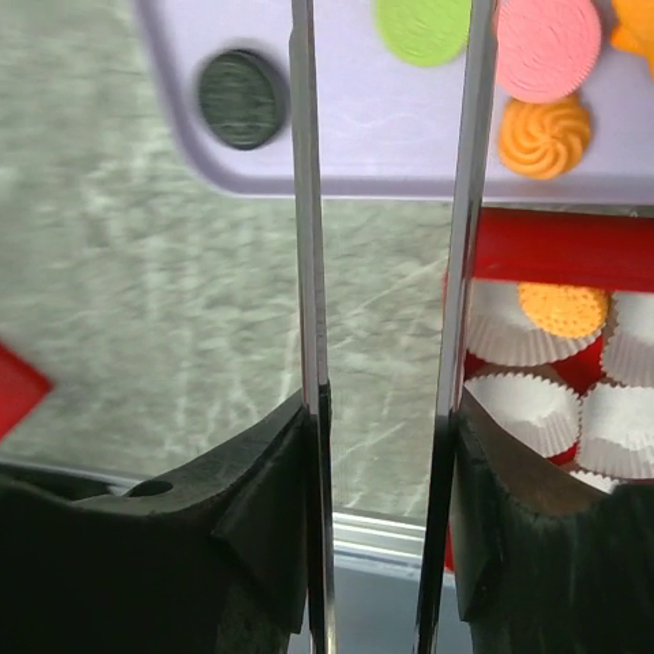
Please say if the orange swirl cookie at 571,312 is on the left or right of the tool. right
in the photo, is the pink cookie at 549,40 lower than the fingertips No.
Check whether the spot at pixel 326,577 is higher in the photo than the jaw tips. No.
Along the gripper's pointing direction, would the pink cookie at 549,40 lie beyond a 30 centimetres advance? No.
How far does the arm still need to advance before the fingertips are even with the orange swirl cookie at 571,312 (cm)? 9.9
